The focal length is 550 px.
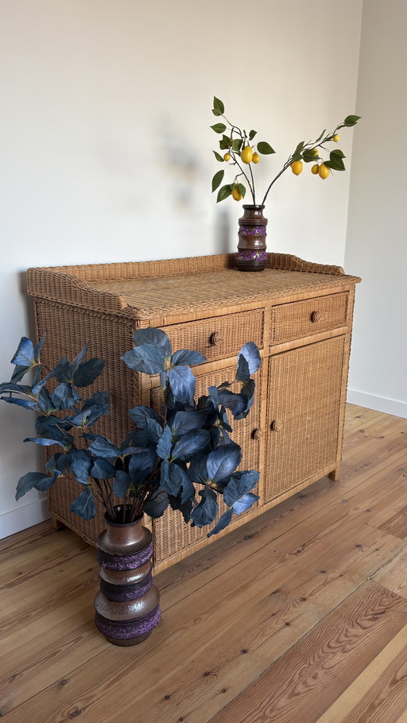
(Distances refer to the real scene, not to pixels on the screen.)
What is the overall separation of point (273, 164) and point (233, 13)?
0.59 meters

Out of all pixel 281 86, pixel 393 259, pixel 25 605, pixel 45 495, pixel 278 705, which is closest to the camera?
pixel 278 705

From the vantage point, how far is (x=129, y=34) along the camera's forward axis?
5.68ft

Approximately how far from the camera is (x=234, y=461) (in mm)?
1214

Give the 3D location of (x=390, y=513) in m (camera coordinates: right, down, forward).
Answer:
(0.67, 0.54, 1.96)

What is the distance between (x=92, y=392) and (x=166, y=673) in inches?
28.1

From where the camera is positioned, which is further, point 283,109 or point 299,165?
point 283,109

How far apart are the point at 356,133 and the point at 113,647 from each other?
8.39ft

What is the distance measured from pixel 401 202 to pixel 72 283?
6.16ft

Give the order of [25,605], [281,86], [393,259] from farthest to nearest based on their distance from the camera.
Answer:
[393,259] > [281,86] > [25,605]

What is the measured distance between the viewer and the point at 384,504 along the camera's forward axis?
2.01 meters

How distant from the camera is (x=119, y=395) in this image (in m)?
1.41

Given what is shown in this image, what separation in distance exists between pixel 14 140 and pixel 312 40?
1.56 meters

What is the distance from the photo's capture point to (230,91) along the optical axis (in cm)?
211

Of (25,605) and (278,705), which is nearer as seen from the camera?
(278,705)

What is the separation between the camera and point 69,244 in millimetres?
1728

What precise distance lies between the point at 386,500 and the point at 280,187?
1389 millimetres

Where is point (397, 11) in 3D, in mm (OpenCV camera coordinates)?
(894, -1617, 2541)

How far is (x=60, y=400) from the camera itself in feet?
4.05

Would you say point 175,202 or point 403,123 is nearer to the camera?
point 175,202

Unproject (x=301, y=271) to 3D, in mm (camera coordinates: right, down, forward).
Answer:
(379, -349, 2127)

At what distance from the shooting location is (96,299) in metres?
1.38

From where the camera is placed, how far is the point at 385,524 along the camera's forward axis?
1886 millimetres
